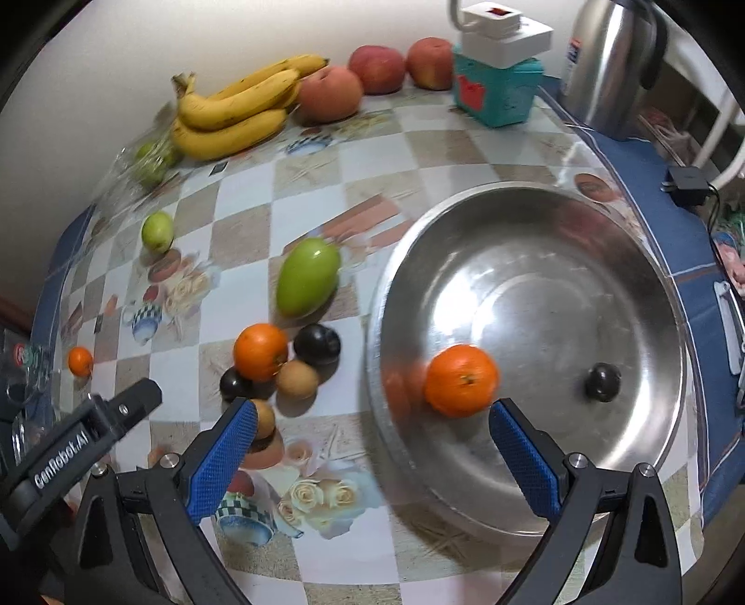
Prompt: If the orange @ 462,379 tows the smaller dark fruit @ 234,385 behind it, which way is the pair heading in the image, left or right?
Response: Right

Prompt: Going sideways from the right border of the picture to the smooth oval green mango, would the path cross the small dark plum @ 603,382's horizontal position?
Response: Yes

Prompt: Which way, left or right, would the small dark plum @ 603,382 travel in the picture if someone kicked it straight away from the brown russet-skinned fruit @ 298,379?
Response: Right

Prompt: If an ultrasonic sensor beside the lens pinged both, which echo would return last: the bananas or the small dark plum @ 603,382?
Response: The bananas

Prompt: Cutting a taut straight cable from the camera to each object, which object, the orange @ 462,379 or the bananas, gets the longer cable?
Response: The bananas

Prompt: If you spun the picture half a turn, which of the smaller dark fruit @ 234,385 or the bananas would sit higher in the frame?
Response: The smaller dark fruit

